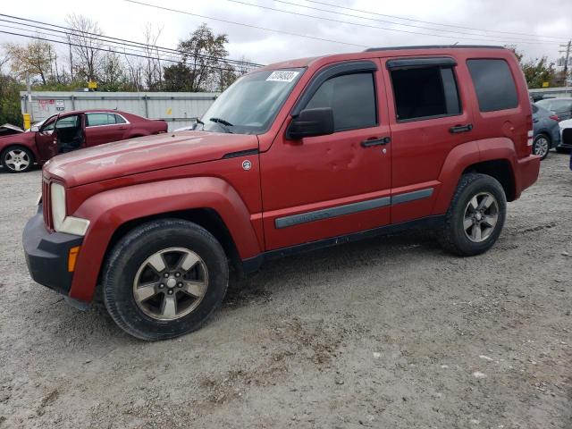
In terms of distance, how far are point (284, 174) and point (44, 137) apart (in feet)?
33.7

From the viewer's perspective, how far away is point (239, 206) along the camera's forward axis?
3305 millimetres

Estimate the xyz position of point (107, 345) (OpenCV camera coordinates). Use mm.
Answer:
(-1235, 907, 3188)

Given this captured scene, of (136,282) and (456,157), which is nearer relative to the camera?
(136,282)

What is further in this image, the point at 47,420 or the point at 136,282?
the point at 136,282

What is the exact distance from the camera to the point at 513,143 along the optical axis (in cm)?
462

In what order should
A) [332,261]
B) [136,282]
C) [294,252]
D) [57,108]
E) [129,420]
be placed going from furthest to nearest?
[57,108] > [332,261] > [294,252] > [136,282] > [129,420]

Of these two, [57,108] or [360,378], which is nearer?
[360,378]

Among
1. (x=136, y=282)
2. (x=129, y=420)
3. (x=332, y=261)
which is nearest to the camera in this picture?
(x=129, y=420)

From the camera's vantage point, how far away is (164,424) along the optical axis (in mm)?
2381

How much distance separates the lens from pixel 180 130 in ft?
14.8

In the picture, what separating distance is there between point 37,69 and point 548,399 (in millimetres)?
52651

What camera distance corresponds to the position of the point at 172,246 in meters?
3.09

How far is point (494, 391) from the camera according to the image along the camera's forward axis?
8.33ft

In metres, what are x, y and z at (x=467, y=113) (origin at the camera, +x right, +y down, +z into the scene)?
(1.70, -0.95, 4.30)

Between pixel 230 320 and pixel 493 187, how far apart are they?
291cm

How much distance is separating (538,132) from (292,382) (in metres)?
11.2

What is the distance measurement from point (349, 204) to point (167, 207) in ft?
4.92

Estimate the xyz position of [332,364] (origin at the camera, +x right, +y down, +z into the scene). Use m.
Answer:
(0.29, 0.93, 2.85)

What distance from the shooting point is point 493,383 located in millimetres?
2611

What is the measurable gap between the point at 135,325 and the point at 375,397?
1.61 meters

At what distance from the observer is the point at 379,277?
4211 mm

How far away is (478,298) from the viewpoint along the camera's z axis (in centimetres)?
371
